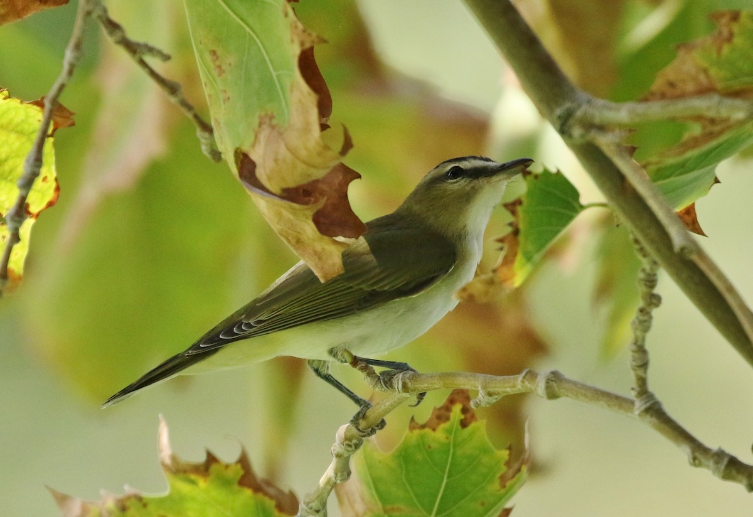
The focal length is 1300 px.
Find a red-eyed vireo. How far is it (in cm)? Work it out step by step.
Location: (366, 289)
Edge pixels: (106, 403), (528, 162)
Size in pixels = sqrt((528 - 106)**2 + (403 - 162)**2) = 486 px
Real size ~ 13.2 cm
Distance from the camera = focal length * real size / size in pixels = 1300 * 13.2 / 486 = 35.3 cm
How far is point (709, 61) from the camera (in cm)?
22.5
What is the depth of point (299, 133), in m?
0.211
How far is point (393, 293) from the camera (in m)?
0.352
